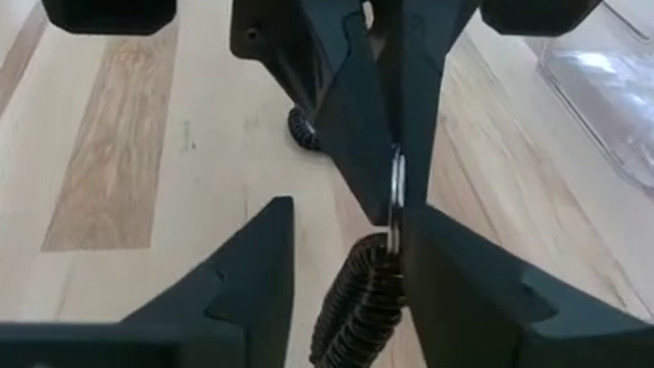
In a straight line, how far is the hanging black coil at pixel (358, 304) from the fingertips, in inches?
It measures 1 in.

